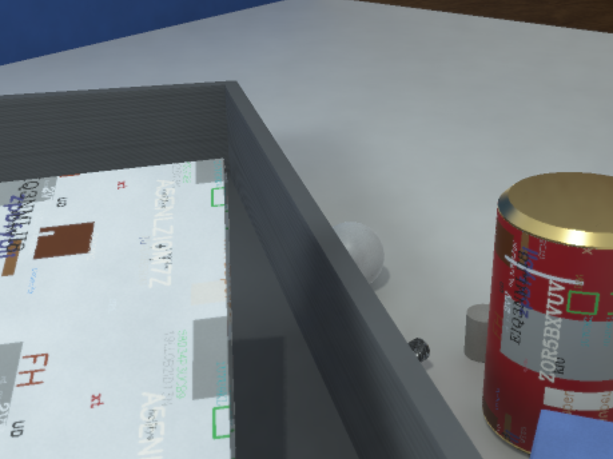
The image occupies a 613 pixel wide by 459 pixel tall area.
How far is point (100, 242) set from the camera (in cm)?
32.5

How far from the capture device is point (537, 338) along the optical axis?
1.150 ft

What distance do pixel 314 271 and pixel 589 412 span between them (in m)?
0.14

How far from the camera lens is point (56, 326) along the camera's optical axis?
0.968 feet

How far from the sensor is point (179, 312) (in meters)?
0.29

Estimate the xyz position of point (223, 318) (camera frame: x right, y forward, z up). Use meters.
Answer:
(-0.027, 0.291, -0.029)

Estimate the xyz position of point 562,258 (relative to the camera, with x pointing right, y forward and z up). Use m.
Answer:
(0.098, 0.331, -0.011)

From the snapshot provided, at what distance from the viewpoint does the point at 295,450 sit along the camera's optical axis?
1.256 ft

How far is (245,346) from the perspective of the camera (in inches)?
18.17

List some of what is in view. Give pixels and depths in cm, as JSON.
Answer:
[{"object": "can", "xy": [576, 300], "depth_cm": 33.6}]

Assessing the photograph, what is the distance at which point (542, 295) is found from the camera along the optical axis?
0.34 meters

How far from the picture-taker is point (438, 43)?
112.0cm
